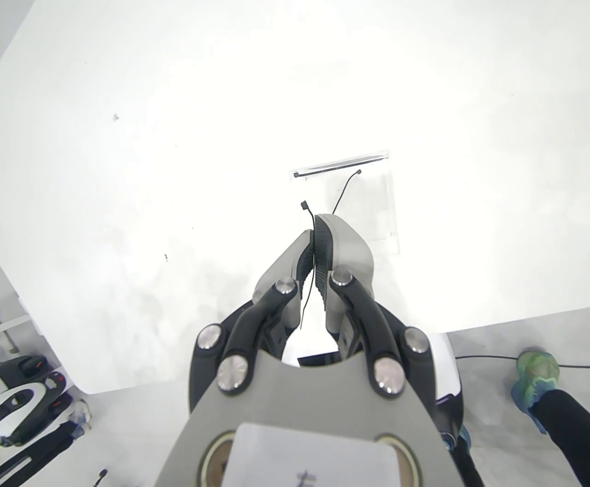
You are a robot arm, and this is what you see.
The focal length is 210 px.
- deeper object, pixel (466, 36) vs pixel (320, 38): Pixel (320, 38).
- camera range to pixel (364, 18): 0.18 meters.
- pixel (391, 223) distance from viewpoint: 0.22 meters.
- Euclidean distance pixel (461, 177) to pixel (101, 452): 3.78 meters.
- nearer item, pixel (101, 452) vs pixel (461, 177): Pixel (461, 177).
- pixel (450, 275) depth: 0.21 meters.
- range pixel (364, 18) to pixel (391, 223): 0.19 meters.
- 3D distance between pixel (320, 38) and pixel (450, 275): 0.27 meters.
